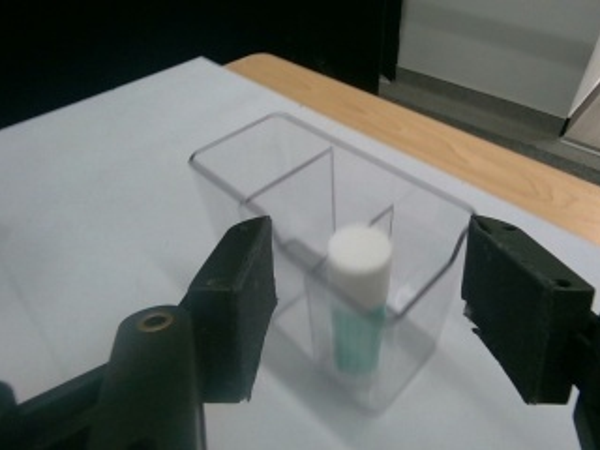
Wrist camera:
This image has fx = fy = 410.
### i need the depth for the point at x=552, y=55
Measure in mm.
~1355 millimetres.

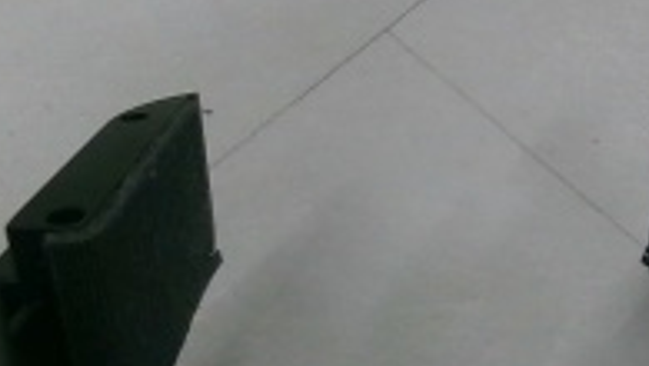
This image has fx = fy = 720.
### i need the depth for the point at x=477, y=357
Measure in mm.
~113 millimetres.

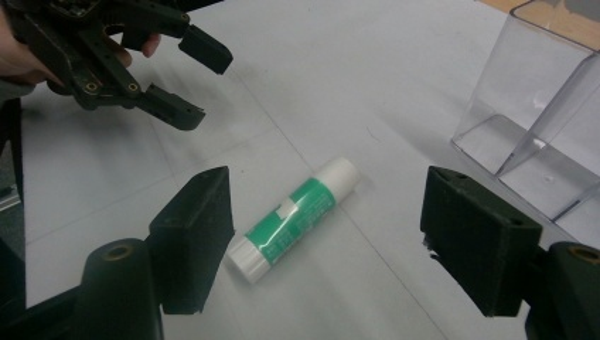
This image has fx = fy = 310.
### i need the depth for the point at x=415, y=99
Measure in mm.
~267 millimetres.

